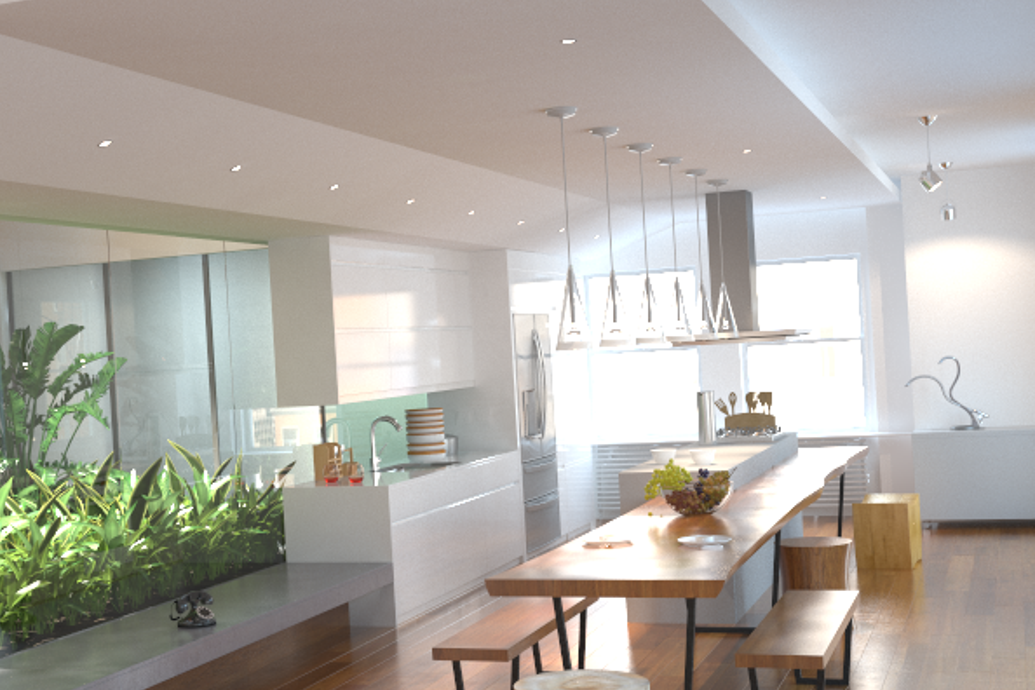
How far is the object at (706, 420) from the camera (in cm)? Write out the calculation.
Edge pixels: (705, 390), (708, 443)
Actual size ~ 35.7 cm
Size in pixels = sqrt((708 - 705)**2 + (443 - 390)**2) = 53 px
Focal length ~ 1550 px
Distance = focal length * actual size / size in pixels = 1550 * 35.7 / 53 = 1044.1 cm
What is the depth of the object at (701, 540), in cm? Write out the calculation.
Edge pixels: (678, 540), (730, 541)
Actual size ~ 21.8 cm
Size in pixels = sqrt((730 - 678)**2 + (541 - 540)**2) = 52 px
Distance = focal length * actual size / size in pixels = 1550 * 21.8 / 52 = 649.8 cm
